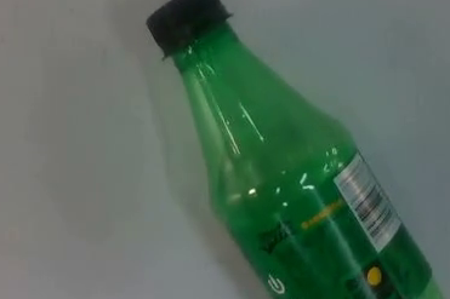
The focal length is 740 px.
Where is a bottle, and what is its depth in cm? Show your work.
Position in the image: (298, 199)
Endpoints: (261, 280), (388, 203)
Apparent size = sqrt((388 - 261)**2 + (280 - 203)**2) = 149 px
True size ~ 5.8 cm
Depth = focal length * true size / apparent size = 740 * 5.8 / 149 = 28.8 cm
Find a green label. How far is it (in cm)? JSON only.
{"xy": [340, 263], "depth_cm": 27.1}
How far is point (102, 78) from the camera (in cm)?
30.5
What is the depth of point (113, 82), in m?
0.31
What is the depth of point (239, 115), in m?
0.28
